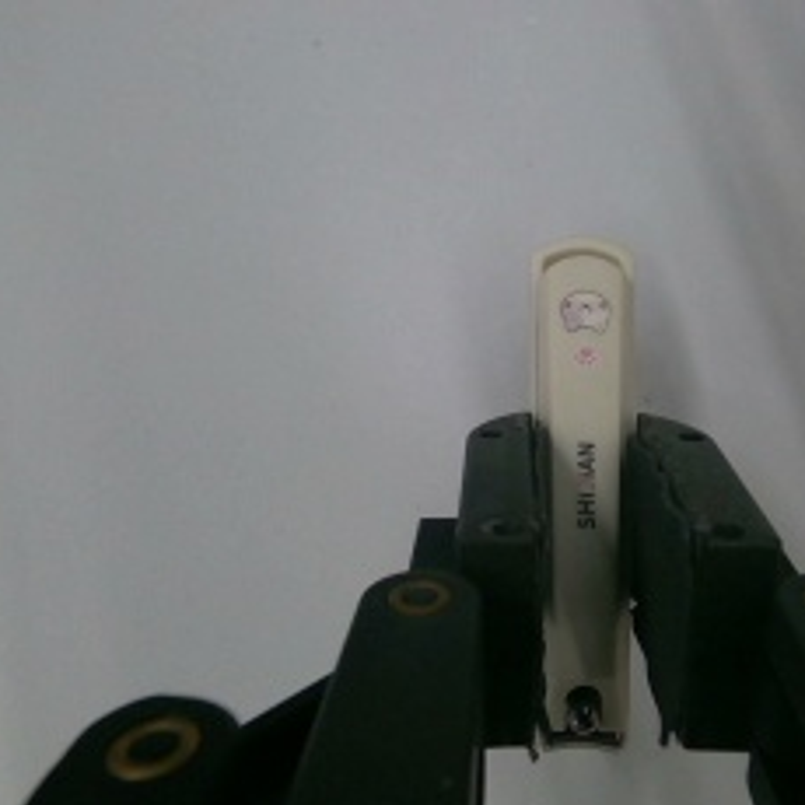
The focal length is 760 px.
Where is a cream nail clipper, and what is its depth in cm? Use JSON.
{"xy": [582, 435], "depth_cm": 8.9}
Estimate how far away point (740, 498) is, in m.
0.079
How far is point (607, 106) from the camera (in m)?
0.146
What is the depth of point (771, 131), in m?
0.144
